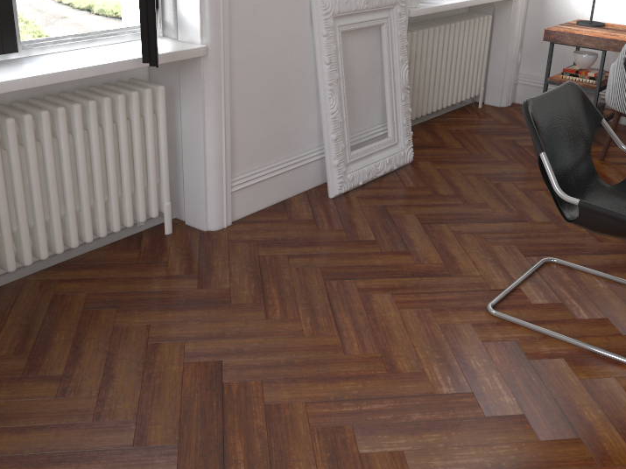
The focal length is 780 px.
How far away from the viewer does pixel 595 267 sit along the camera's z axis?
355 centimetres

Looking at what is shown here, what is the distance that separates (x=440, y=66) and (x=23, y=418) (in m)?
3.88

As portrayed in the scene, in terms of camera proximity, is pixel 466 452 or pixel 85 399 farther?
pixel 85 399

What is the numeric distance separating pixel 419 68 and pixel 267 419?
3365 mm

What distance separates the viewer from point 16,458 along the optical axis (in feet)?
7.57

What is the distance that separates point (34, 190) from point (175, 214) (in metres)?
0.93

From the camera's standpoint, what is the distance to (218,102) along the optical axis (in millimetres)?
3566

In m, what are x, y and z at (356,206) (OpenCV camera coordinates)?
(0.23, -0.15, 4.14)

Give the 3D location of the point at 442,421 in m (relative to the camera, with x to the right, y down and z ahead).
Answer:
(0.42, 0.60, 2.50)

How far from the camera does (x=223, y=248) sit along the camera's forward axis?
143 inches

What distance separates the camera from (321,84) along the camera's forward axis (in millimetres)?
4041

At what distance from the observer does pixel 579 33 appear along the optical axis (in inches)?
199

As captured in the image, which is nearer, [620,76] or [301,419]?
[301,419]

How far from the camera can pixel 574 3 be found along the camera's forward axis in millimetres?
5775

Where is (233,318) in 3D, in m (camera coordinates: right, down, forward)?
(-0.31, 0.33, 3.05)

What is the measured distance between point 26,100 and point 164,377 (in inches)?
54.1

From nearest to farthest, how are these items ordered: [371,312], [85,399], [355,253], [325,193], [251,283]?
[85,399]
[371,312]
[251,283]
[355,253]
[325,193]

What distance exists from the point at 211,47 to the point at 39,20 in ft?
12.0

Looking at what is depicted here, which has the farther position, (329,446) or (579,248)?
(579,248)

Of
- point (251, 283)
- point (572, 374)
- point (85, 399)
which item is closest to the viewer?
point (85, 399)

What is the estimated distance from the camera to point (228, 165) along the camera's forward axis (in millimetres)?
3745

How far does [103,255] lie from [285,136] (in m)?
1.14

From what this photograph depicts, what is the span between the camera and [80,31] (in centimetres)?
681
